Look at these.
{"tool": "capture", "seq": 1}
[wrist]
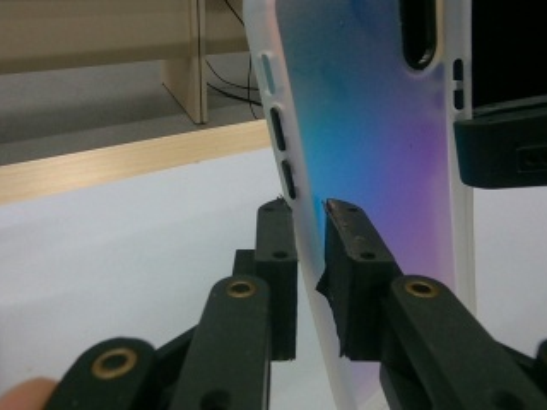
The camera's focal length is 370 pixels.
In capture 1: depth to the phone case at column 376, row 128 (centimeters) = 12.7
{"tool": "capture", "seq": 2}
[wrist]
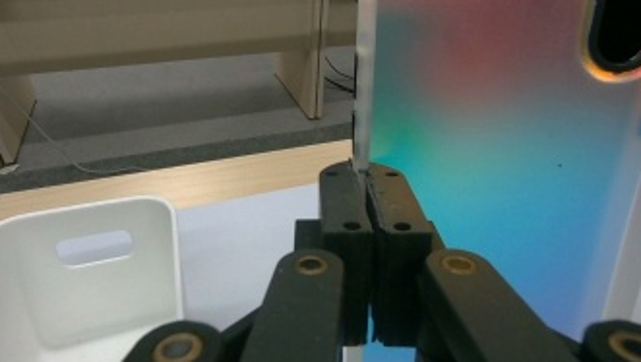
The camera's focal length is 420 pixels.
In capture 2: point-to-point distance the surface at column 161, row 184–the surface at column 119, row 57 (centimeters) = 128.8
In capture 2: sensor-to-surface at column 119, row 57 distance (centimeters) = 151.2
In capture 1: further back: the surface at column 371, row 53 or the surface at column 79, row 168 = surface at column 79, row 168
